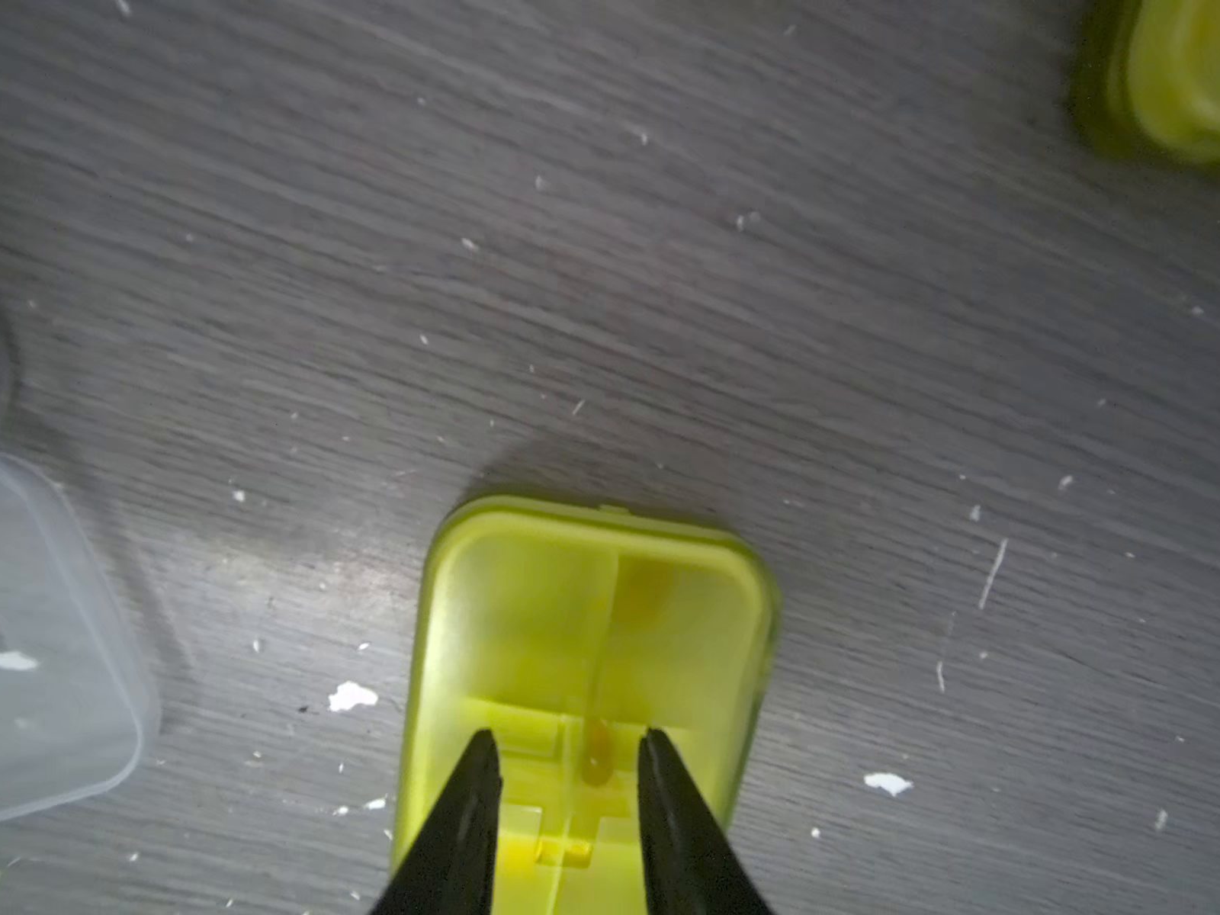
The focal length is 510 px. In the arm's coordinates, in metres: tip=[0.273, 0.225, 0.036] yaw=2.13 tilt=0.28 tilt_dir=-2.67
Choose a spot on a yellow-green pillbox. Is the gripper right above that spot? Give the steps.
Yellow-green pillbox: pixel (586, 633)
Going straight down, the gripper lands at: (587, 716)
Gap right in the image ~ -0.001 m
Gap up in the image ~ 0.016 m
Image right, in the arm's axes = (cos(yaw), sin(yaw)) = (cos(2.13), sin(2.13)) = (-0.531, 0.848)
Image up, in the arm's axes = (-sin(yaw), cos(yaw)) = (-0.848, -0.531)
Move = gap right * image right + gap up * image up = -0.001 * (-0.531, 0.848) + 0.016 * (-0.848, -0.531) = (-0.013, -0.009) m
New position = tip + move = (0.273, 0.225) + (-0.013, -0.009) = (0.260, 0.216) m
Length of the move = sqrt((-0.013)**2 + (-0.009)**2) = 0.016 m
Lined up (within 0.02 m)? 0.016 < 0.02, so yes
